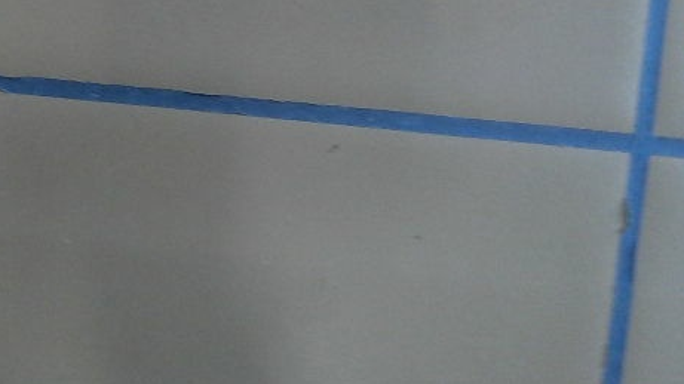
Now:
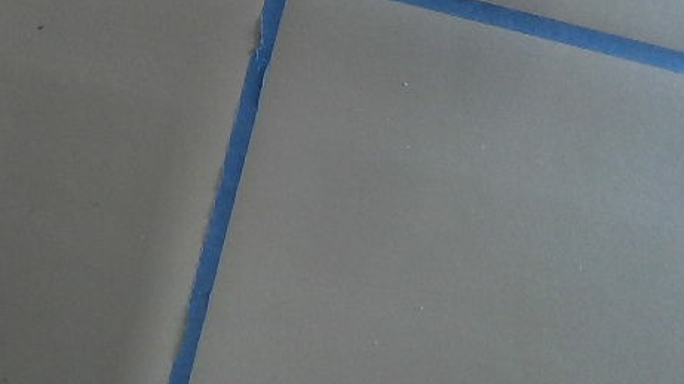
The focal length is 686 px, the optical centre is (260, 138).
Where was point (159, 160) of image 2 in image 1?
[547, 345]
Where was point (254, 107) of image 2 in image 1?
[630, 283]
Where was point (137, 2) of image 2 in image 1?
[507, 201]
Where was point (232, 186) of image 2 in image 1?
[619, 359]
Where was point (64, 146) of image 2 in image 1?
[456, 344]
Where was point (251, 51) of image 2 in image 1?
[621, 231]
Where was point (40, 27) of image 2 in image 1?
[419, 237]
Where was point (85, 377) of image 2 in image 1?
out of view
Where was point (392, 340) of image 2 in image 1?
out of view
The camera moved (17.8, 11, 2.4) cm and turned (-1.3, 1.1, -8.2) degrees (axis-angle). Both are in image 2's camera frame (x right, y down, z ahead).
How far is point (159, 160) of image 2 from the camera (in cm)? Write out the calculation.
Same point in image 1: (547, 345)
Lens distortion: small
Without the rotation = (547, 345) rotated by (1.3, -1.1, 8.2) degrees = (499, 364)
Shift in x = 499 - 159 = 340 px
Pixels from centre = 499 - 260 = 239 px
Depth = (focal length * move right - pixels from centre * move ahead) / shift = (686 * 17.8 - 239 * 2.4) / 340 = (12210.8 - 573.6) / 340 = 11637.2 / 340 = 34.2 cm
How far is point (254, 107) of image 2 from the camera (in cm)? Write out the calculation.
Same point in image 1: (630, 283)
Lens distortion: small
Without the rotation = (630, 283) rotated by (1.3, -1.1, 8.2) degrees = (588, 315)
Shift in x = 588 - 254 = 334 px
Pixels from centre = 588 - 260 = 328 px
Depth = (focal length * move right - pixels from centre * move ahead) / shift = (686 * 17.8 - 328 * 2.4) / 334 = (12210.8 - 787.2) / 334 = 11423.6 / 334 = 34.2 cm
